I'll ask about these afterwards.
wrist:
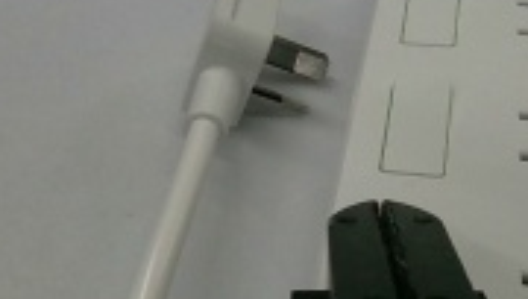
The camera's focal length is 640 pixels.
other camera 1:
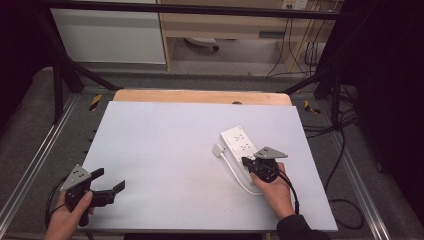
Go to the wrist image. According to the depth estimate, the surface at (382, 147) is fourteen centimetres from the camera.
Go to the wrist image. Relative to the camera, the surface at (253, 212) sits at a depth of sixteen centimetres.
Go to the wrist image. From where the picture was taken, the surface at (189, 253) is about sixteen centimetres away.
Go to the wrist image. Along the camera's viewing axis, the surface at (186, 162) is fifteen centimetres out.
